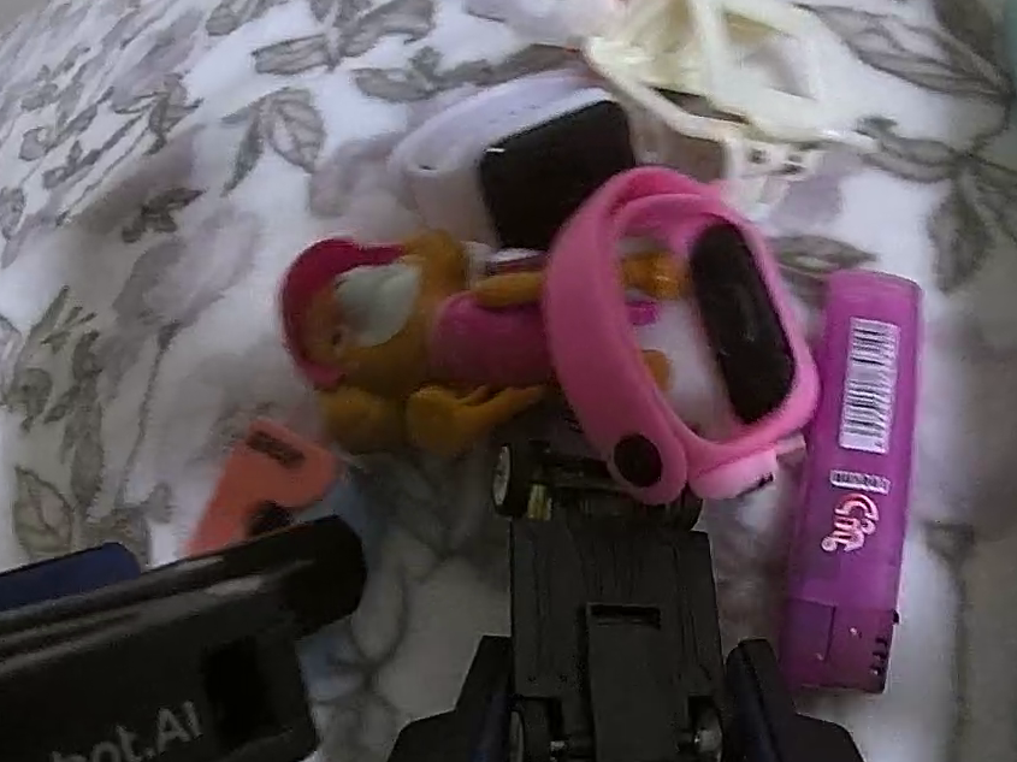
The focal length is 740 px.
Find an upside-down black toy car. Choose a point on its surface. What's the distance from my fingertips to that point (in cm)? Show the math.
Where the fingertips would meet: pixel (621, 667), depth ≈ 12.9 cm
Upside-down black toy car: pixel (616, 663), depth ≈ 11.0 cm
Ahead = object depth - fingertip depth = 11.0 - 12.9 = -1.9 cm
Right of the fingertips ≈ -0.1 cm
Down from the fingertips ≈ -0.6 cm
Total distance = √(ahead² + right² + down²) = √((-1.9)² + (-0.1)² + (-0.6)²) = 2.0 cm
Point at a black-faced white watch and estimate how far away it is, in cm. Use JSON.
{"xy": [556, 170], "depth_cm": 14.8}
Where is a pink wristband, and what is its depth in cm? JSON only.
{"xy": [676, 326], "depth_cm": 13.2}
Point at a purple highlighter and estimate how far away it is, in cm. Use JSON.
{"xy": [851, 459], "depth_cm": 12.5}
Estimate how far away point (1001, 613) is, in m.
0.120
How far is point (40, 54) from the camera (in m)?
0.355
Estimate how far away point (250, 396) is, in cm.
17.6
